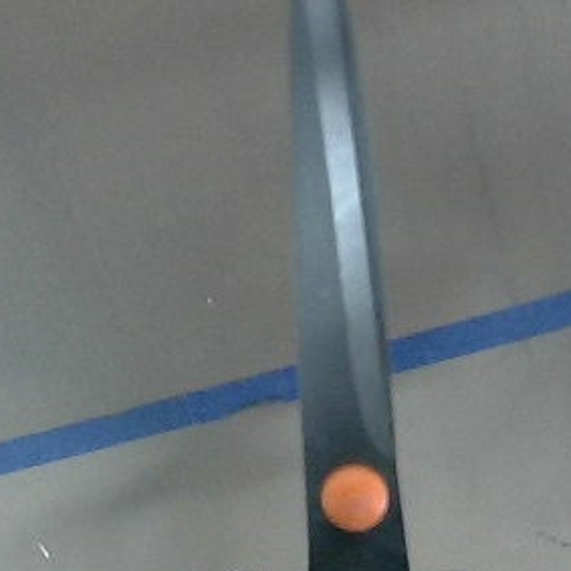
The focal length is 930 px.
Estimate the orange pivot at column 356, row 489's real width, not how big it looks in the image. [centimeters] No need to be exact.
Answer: 1 centimeter
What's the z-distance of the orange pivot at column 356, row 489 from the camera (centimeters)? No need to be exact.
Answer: 14 centimeters
